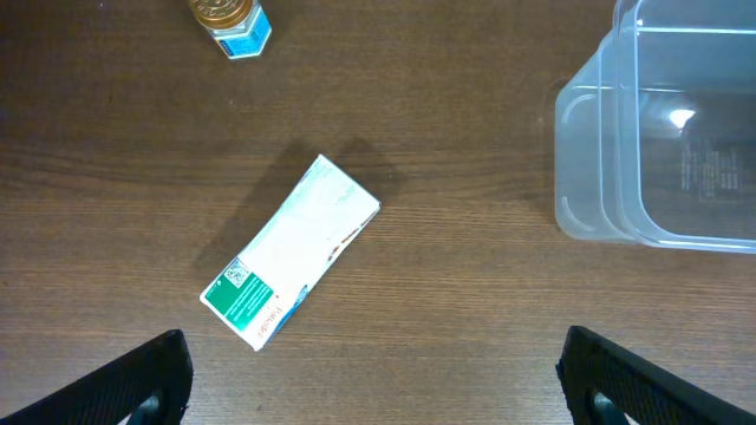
State the lateral offset of the white-and-green box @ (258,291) with respect to the gripper tips. Roughly is fine. -> left: 0.07 metres
State the lateral offset of the small labelled jar with respect to the gripper tips. Roughly is fine. -> left: 0.09 metres
Distance the end effector must still advance to come level with the white-and-green box? Roughly is fine. -> 0.12 metres
